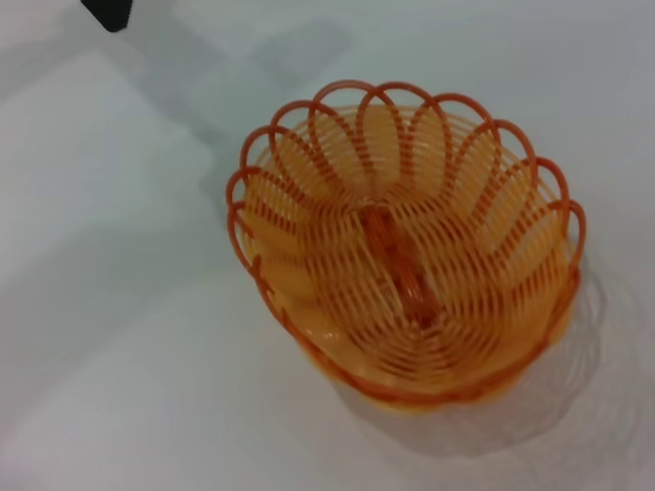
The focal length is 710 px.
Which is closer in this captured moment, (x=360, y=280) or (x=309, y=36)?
(x=360, y=280)

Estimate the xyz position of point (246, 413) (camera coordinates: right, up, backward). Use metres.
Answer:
(-0.035, -0.073, -0.309)

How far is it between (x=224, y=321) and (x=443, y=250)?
0.362 feet

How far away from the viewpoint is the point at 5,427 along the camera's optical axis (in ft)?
1.039

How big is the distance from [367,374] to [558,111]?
0.227 meters

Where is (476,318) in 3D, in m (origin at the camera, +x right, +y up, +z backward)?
(0.064, -0.031, -0.308)

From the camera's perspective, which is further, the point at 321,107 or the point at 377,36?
the point at 377,36

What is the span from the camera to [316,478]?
0.934 ft

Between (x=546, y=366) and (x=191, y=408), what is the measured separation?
155 millimetres

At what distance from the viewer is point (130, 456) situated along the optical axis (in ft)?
0.985

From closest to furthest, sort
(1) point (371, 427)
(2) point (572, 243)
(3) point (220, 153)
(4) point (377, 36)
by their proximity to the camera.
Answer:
(1) point (371, 427)
(2) point (572, 243)
(3) point (220, 153)
(4) point (377, 36)

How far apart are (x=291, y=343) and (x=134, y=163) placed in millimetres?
176

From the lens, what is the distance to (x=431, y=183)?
1.189ft

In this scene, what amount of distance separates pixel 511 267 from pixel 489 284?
1.2 cm

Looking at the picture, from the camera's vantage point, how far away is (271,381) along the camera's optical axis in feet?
1.047

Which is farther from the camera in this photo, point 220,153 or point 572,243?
point 220,153

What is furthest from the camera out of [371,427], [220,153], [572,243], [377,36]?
[377,36]

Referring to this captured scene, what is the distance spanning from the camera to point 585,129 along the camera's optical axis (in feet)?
1.374

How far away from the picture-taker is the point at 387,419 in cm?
30.0

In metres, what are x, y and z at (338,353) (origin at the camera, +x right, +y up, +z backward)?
(0.004, -0.045, -0.301)

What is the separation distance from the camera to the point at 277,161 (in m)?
0.352

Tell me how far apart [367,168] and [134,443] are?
0.575 feet

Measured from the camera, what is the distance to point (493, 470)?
280mm
